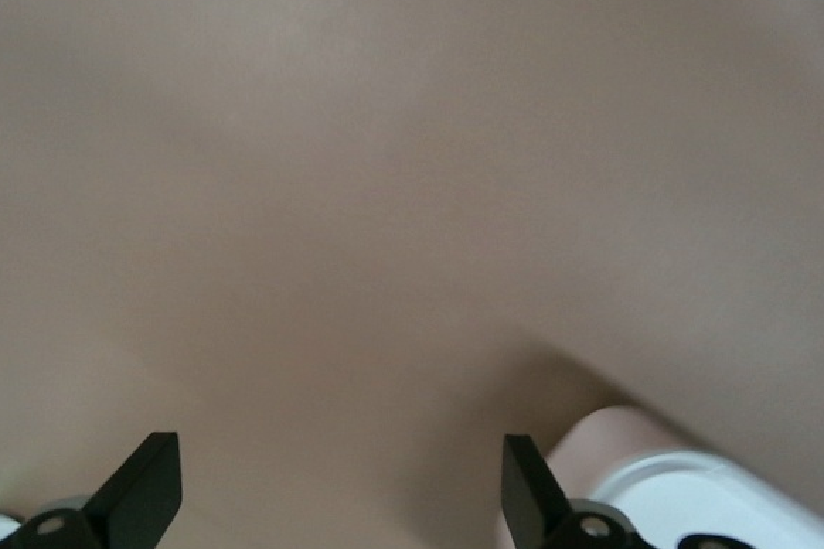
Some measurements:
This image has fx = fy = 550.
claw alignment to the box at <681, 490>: right 224 millimeters and down 120 millimeters
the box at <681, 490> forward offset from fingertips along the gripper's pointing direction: 207 millimeters
